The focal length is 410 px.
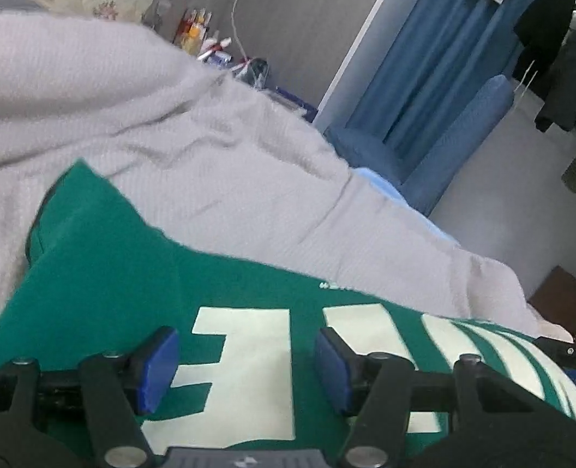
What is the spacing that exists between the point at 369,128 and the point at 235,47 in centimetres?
93.7

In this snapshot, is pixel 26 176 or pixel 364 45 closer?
pixel 26 176

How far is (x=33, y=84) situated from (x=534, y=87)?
1807 mm

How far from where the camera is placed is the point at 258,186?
447 millimetres

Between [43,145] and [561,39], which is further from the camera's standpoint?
[561,39]

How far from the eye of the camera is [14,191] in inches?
9.48

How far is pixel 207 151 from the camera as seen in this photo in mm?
446

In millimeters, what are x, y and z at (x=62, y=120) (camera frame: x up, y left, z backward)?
(106, 204, -321)

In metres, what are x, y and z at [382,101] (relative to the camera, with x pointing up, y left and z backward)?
(0.634, -0.462, -1.855)

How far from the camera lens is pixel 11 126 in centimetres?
27.2

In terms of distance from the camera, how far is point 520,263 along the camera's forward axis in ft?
6.539

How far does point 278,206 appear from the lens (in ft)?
1.439

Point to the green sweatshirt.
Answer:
[118,281]

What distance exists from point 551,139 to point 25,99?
2.127m

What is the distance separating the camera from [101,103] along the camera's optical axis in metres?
0.360

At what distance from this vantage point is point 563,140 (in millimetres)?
1661

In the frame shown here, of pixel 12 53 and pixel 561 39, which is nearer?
pixel 12 53

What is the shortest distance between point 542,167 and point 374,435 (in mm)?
2161
